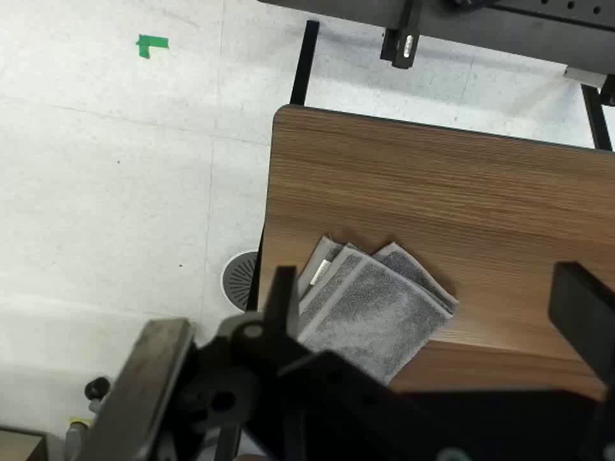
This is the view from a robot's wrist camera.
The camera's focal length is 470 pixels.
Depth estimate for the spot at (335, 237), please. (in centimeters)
58.0 centimeters
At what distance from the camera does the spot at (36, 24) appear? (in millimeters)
1179 millimeters
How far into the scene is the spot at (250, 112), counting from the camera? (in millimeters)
1214 millimeters
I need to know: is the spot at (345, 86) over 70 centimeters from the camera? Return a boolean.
true
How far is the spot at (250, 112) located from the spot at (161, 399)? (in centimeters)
117.6 centimeters
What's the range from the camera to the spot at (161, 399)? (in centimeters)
9.2 centimeters
